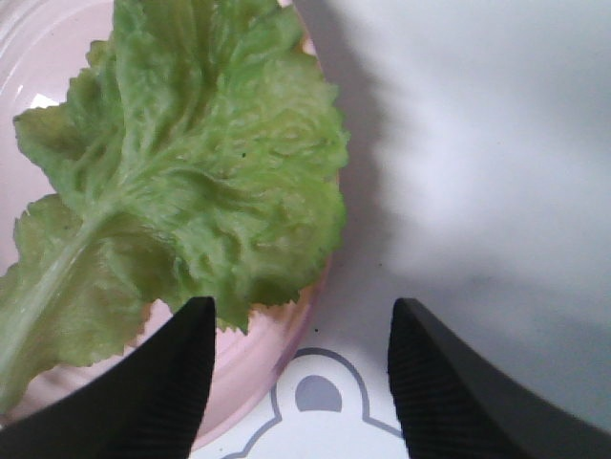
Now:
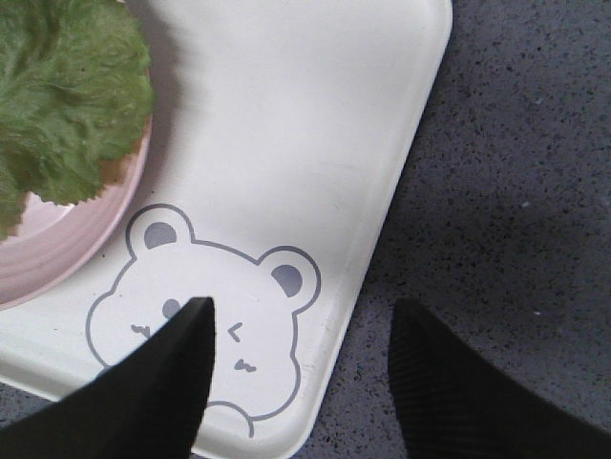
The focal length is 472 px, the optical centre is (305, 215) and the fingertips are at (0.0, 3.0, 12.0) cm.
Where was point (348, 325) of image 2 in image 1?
out of view
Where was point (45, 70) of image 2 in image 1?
[192, 150]
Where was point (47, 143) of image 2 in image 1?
[184, 255]
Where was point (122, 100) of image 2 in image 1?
[295, 210]
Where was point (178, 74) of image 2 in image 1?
[378, 157]
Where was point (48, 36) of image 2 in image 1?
[202, 94]
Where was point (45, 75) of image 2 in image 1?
[192, 156]
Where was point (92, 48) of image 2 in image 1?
[260, 124]
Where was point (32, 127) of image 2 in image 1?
[168, 231]
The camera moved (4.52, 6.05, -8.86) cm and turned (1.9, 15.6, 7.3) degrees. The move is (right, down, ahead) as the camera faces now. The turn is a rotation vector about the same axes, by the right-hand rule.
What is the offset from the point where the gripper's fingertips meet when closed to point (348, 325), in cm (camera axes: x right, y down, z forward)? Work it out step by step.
Match in image 1: out of view, so can't triangulate
Depth ≈ 24.7 cm
Right of the camera = (x - centre x) * depth / focal length = (348 - 305) * 24.7 / 472 = 2.3 cm
Down from the camera = (y - centre y) * depth / focal length = (325 - 215) * 24.7 / 472 = 5.8 cm
Offset = (right, down, depth) - fingertips = (2.3, 5.8, 24.7) - (0.0, 3.0, 12.0) = (2.3, 2.8, 12.7) cm
Would closing now pinch that exact spot? no
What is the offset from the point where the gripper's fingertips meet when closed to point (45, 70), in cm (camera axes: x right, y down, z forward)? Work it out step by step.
Match in image 1: (192, 150)
Lens distortion: small
With the camera's turn undone = (192, 150) rotated by (-1.9, -15.6, -7.3) degrees = (36, 185)
Parallax in y = 185 - 70 = 115 px
Pixels from centre = 185 - 215 = -30 px
Depth = (focal length * move down - pixels from centre * move ahead) / parallax = (472 * 6.05 - (-30) * (-8.86)) / 115 = (2855.6 - 265.8) / 115 = 2589.8 / 115 = 22.5 cm
Right of the camera = (x - centre x) * depth / focal length = (45 - 305) * 22.5 / 472 = -12.4 cm
Down from the camera = (y - centre y) * depth / focal length = (70 - 215) * 22.5 / 472 = -6.9 cm
Offset = (right, down, depth) - fingertips = (-12.4, -6.9, 22.5) - (0.0, 3.0, 12.0) = (-12.4, -9.9, 10.5) cm
Would closing now pinch that exact spot? no
